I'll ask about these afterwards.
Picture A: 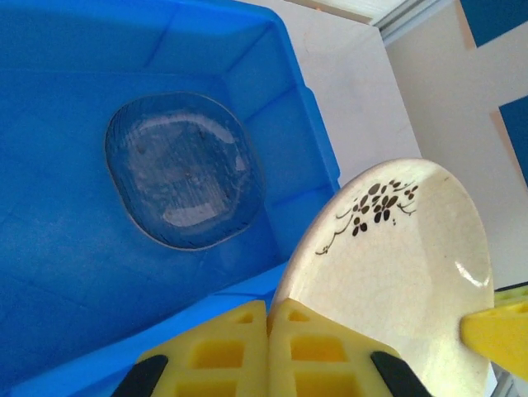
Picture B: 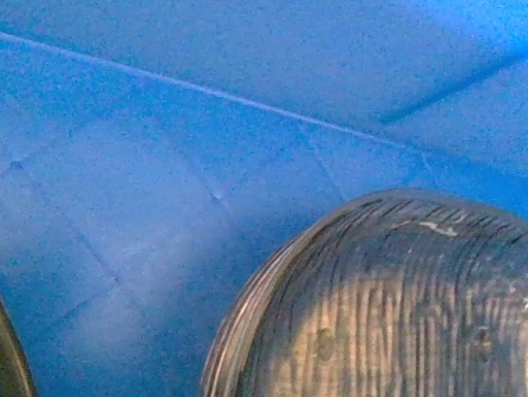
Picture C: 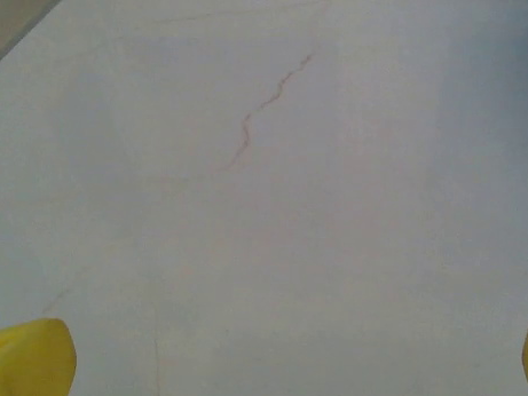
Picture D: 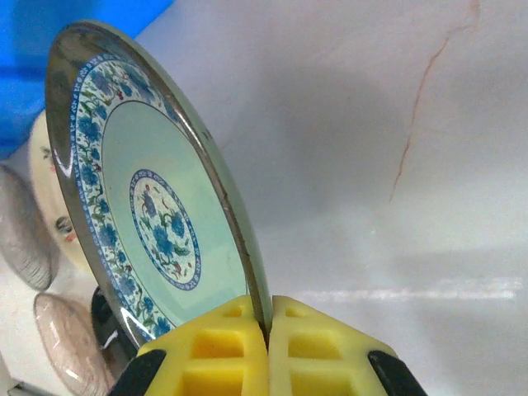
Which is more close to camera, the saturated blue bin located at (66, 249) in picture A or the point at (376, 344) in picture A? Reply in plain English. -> In the depth comparison of the saturated blue bin located at (66, 249) in picture A and the point at (376, 344) in picture A, the closer one is the point at (376, 344) in picture A.
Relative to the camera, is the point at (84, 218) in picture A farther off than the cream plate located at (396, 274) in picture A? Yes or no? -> Yes
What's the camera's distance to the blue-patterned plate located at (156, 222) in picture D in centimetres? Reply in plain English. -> The distance from the camera to the blue-patterned plate located at (156, 222) in picture D is 14 cm.
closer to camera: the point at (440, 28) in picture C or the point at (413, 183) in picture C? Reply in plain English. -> Depth-wise, of the point at (440, 28) in picture C and the point at (413, 183) in picture C, the nearer is the point at (413, 183) in picture C.
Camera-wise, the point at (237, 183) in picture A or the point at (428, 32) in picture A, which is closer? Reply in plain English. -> Looking at the point at (237, 183) in picture A and the point at (428, 32) in picture A, the camera sits closer to the point at (237, 183) in picture A.
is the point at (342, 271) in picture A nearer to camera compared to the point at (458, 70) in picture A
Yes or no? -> Yes
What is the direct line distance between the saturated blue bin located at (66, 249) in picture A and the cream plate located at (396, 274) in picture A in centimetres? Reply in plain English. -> The real-world distance between the saturated blue bin located at (66, 249) in picture A and the cream plate located at (396, 274) in picture A is approximately 22 cm.
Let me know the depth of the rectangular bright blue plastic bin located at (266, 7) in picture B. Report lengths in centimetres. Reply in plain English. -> The estimated depth of the rectangular bright blue plastic bin located at (266, 7) in picture B from the camera is 12 cm.
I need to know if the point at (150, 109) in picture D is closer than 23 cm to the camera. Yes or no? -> Yes
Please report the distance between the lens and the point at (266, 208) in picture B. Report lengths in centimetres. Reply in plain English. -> The estimated depth of the point at (266, 208) in picture B from the camera is 16 cm.
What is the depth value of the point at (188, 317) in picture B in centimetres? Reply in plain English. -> From where the picture was taken, the point at (188, 317) in picture B is about 14 cm away.
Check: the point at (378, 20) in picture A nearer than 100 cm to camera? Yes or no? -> Yes
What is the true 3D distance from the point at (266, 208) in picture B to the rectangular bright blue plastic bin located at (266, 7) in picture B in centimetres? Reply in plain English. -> The real-world distance between the point at (266, 208) in picture B and the rectangular bright blue plastic bin located at (266, 7) in picture B is approximately 6 cm.
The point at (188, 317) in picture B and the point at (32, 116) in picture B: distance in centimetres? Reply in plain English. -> The direct distance between the point at (188, 317) in picture B and the point at (32, 116) in picture B works out to 6 cm.
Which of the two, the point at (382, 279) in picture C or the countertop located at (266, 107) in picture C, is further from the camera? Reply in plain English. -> Of the point at (382, 279) in picture C and the countertop located at (266, 107) in picture C, the more distant from the viewpoint is the countertop located at (266, 107) in picture C.
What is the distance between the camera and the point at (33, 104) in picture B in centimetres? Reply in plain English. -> From where the picture was taken, the point at (33, 104) in picture B is about 14 cm away.
